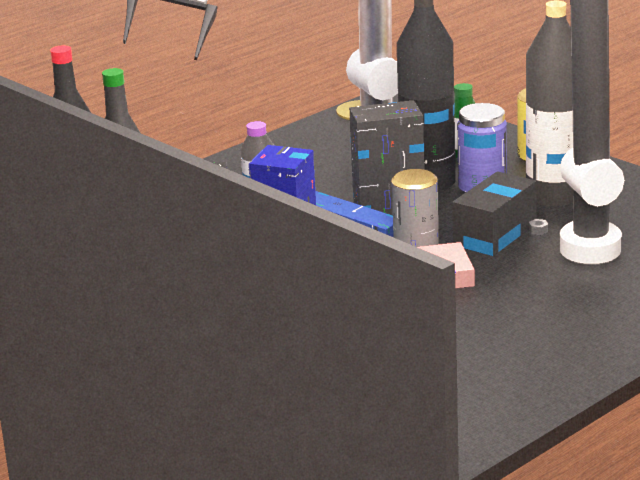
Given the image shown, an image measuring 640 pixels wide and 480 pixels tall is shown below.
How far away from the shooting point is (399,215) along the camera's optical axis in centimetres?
255.7

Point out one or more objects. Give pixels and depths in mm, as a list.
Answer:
- bottle [549,106]: 2657 mm
- nut [538,227]: 2636 mm

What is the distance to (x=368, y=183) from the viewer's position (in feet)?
8.832

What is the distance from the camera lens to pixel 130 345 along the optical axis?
245.6 cm

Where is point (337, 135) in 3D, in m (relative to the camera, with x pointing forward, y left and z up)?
(3.020, -0.030, 0.178)

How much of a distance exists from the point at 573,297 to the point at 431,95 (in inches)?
17.30

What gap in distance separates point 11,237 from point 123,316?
0.267m

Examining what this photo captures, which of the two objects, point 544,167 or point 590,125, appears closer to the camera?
point 590,125

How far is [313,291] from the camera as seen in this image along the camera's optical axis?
2.096m

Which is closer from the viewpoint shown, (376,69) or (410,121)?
(410,121)

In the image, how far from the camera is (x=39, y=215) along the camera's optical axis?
2521mm

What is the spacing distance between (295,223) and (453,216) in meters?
0.571

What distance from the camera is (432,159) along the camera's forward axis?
2.773m

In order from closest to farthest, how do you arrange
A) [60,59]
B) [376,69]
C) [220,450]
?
[220,450]
[60,59]
[376,69]

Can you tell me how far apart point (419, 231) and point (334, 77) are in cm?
293.4

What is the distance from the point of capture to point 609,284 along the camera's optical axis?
8.174ft

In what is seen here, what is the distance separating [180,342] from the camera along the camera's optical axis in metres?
2.356

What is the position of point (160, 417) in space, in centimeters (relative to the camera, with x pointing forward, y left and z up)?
(246.2, 22.1, -24.6)
